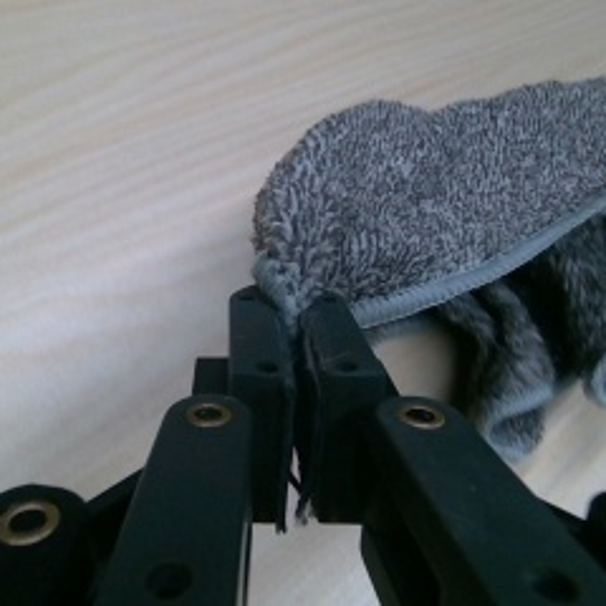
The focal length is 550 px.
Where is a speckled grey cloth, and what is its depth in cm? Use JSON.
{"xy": [481, 208], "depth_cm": 15.4}
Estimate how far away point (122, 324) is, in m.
0.180
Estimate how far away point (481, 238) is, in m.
0.146
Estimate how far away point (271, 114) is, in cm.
25.4
